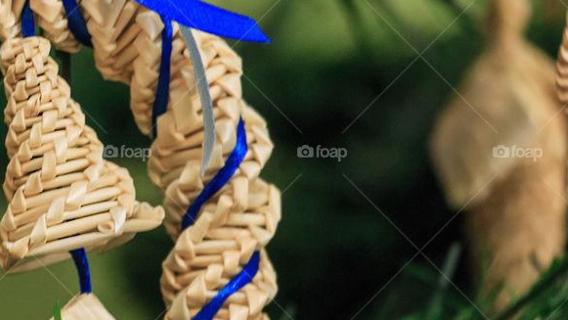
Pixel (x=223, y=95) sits 269 millimetres from the camera.
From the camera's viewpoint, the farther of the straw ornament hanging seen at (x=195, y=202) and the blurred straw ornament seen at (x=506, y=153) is the blurred straw ornament.
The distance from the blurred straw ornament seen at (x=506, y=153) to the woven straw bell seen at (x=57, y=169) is 122 millimetres.
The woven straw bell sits 255 millimetres from the camera.
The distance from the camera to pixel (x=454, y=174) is 329 millimetres.
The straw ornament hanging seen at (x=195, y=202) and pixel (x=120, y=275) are 81 millimetres apart.
